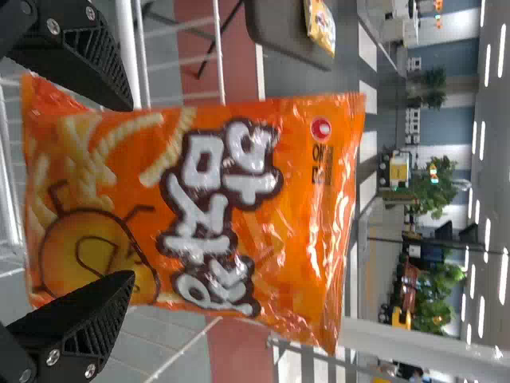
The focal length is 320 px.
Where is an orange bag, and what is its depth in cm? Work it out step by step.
Location: (225, 203)
Opposite edges: (24, 205), (350, 224)
Size in the image = √((350 − 24)² + (224 − 205)²) = 327 px
Actual size ≈ 21.1 cm
Distance from the camera = focal length × actual size / size in the image = 320 × 21.1 / 327 = 20.6 cm
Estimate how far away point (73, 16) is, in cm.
10.6
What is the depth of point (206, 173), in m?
0.19
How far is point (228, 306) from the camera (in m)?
0.20
